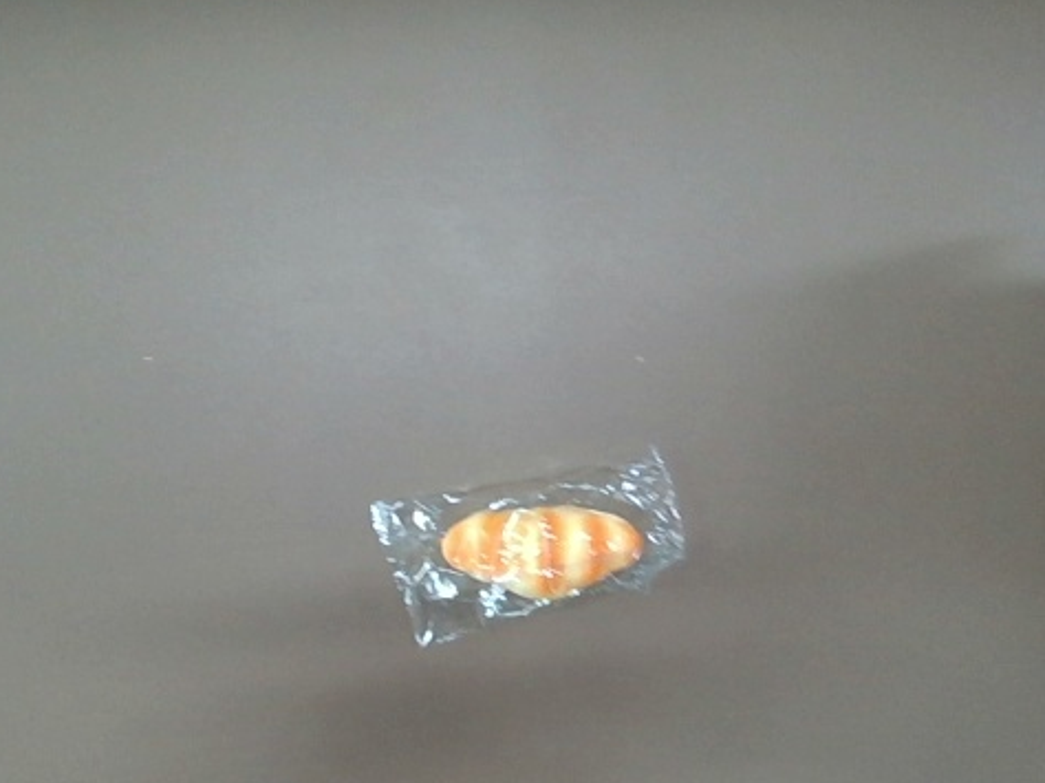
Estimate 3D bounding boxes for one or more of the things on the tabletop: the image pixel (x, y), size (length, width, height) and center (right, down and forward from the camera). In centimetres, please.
1. plastic wrapped bread: [461, 563], [20.6, 10.0, 2.2], [0.9, 10.7, 58.2] cm

